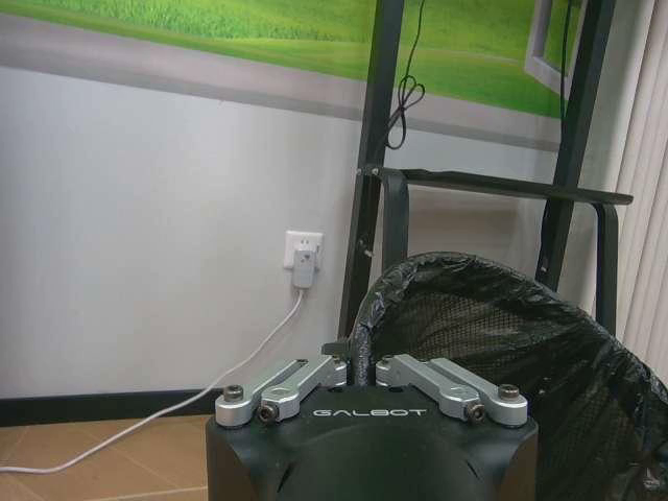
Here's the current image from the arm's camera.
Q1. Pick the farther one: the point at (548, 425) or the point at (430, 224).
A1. The point at (430, 224).

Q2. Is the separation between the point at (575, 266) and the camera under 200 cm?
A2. Yes.

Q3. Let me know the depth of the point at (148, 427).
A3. 85.4 cm.

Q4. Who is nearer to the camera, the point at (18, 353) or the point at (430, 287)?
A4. The point at (430, 287).

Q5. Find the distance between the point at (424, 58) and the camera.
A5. 92.2 cm.

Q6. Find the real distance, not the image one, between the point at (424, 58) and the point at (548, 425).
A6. 85.5 cm.

